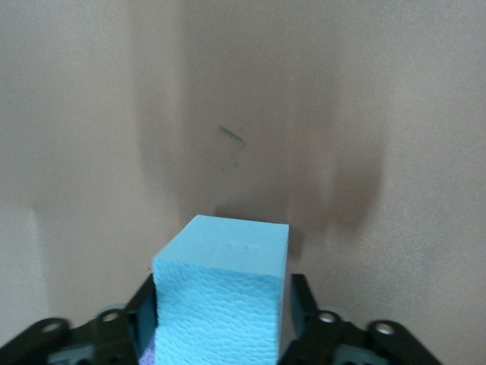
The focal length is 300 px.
- the blue block in-plane fingertip correction (cm): 0.0 to the left and 2.8 up
